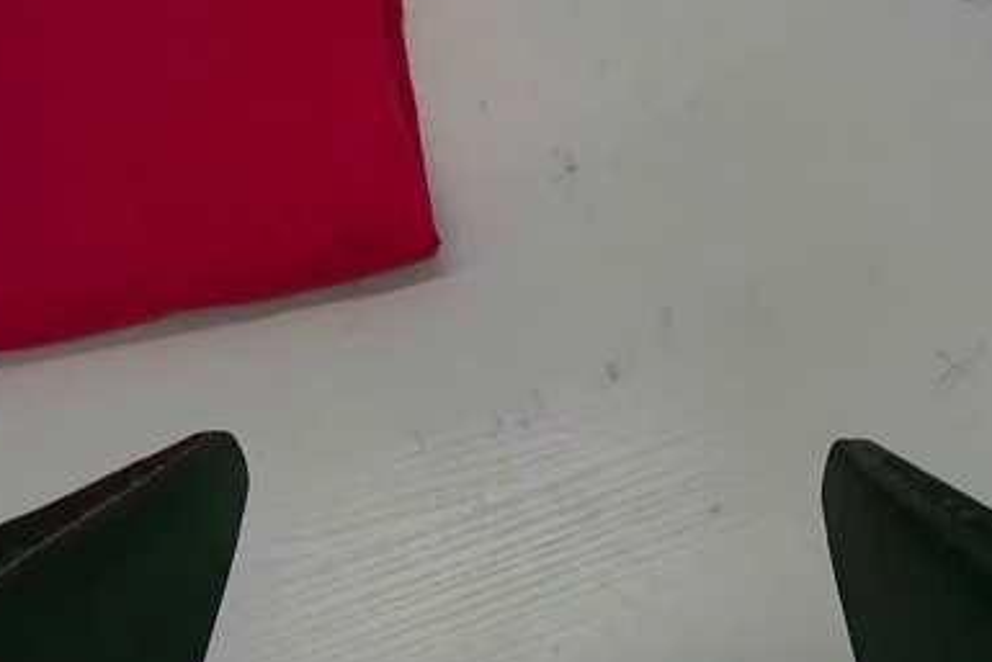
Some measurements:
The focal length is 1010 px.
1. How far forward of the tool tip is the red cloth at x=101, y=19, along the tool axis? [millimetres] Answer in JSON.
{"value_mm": 259}
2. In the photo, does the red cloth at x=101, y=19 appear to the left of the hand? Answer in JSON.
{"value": true}
